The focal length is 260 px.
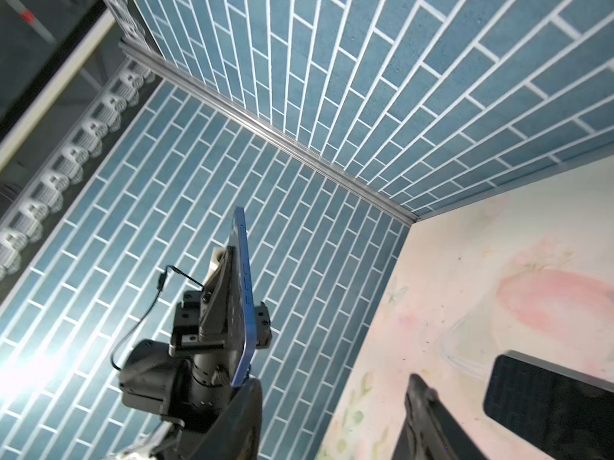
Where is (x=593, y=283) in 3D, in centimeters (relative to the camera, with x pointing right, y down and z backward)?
(30.6, 5.3, -24.8)

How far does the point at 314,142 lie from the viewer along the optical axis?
73.6 centimetres

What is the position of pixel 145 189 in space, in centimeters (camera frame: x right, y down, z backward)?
(-42.3, -9.8, -73.4)

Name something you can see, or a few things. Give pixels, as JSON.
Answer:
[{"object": "phone", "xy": [243, 287]}]

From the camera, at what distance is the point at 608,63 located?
256 mm

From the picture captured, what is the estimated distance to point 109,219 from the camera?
713 millimetres

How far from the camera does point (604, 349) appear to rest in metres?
0.214

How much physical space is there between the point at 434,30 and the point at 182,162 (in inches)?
26.10

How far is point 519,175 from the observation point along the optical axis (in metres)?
0.447

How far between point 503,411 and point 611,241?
211 mm

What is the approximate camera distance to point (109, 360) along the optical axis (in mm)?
669

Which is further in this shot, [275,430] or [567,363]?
[275,430]

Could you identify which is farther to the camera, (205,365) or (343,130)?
(343,130)

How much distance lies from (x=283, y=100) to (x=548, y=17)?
0.497 m

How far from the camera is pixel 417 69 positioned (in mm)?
383

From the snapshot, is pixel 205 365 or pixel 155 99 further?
pixel 155 99

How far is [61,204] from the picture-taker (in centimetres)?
70.5

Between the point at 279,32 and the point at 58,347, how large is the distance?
816 millimetres
